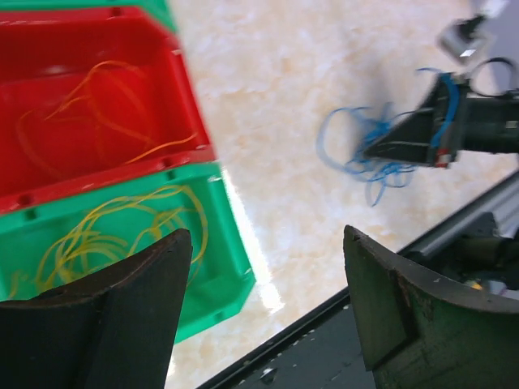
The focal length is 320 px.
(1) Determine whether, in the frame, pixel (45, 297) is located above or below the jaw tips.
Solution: below
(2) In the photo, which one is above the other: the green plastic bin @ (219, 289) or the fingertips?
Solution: the fingertips
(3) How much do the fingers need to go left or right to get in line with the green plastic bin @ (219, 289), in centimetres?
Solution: left 4.0
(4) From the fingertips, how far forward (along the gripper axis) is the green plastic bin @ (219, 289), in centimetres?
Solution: 3.4
